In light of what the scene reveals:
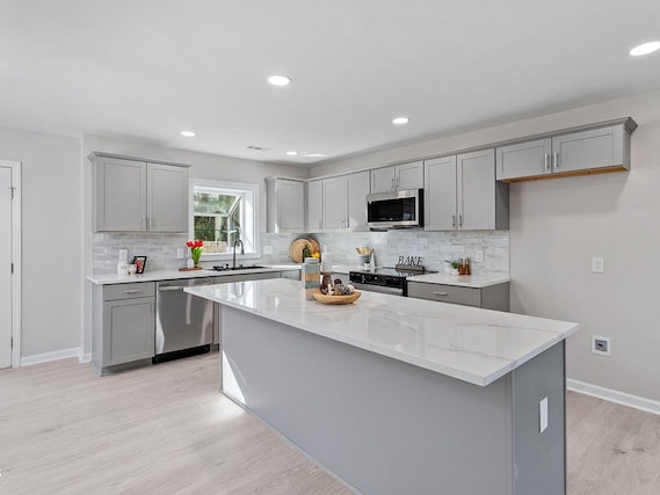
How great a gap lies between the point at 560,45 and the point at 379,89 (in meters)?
1.15

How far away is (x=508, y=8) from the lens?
1.83 meters

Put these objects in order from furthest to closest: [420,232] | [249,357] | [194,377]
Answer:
[420,232] → [194,377] → [249,357]

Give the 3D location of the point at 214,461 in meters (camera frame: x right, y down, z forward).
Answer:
(-0.67, 1.25, 2.27)

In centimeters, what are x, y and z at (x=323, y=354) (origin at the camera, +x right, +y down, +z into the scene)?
(-4, 60, 217)

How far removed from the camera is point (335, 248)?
18.5 ft

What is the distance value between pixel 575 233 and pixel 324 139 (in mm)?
2583

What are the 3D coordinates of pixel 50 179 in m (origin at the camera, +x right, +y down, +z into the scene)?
(-2.88, -0.71, 4.03)

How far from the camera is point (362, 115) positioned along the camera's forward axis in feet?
11.2

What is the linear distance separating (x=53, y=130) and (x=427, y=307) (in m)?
3.98

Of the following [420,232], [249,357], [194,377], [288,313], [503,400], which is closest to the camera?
[503,400]

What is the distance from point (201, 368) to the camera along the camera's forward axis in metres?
3.86

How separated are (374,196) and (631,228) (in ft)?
7.94

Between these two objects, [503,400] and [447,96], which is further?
[447,96]

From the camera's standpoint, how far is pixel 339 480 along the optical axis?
2.07 m

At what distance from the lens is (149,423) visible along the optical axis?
107 inches

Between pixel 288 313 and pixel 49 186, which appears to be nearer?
pixel 288 313

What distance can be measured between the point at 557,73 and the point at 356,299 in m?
1.99

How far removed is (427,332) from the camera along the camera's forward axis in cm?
168

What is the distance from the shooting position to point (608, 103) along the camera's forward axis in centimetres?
304

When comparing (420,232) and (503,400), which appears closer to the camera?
(503,400)

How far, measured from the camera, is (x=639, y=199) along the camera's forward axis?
290 centimetres

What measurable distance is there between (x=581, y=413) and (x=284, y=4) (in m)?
3.29
